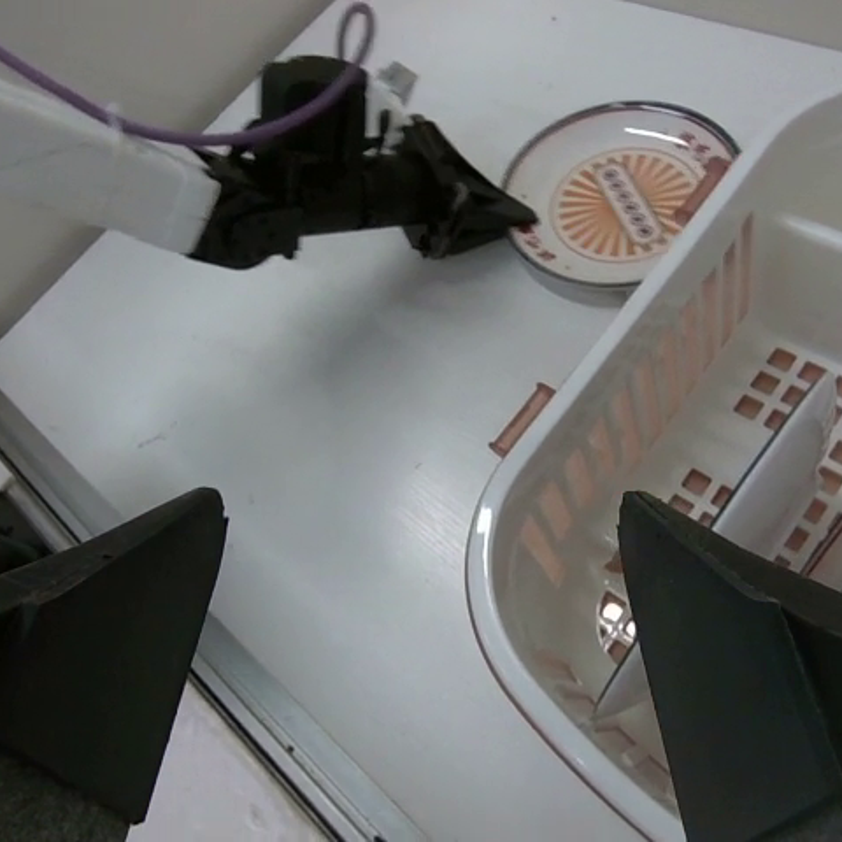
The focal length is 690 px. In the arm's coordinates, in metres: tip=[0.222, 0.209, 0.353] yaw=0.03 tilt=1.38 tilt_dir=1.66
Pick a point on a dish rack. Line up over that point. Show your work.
Dish rack: at (837, 253)
Spot straight below the gripper: (578, 682)
Gap right in the picture ≈ 0.177 m
Gap up in the picture ≈ 0.222 m
Picture right, in the arm's axes = (cos(yaw), sin(yaw)) = (cos(0.03), sin(0.03)) = (1.000, 0.030)
Picture up, in the arm's axes = (-sin(yaw), cos(yaw)) = (-0.030, 1.000)
Move = gap right · picture right + gap up · picture up = 0.177 · (1.000, 0.030) + 0.222 · (-0.030, 1.000) = (0.170, 0.227) m
Target = tip + move = (0.222, 0.209) + (0.170, 0.227) = (0.392, 0.436) m
Length of the move = √(0.170² + 0.227²) = 0.284 m
Already lined up (within 0.02 m)? 0.284 ≥ 0.02, so no
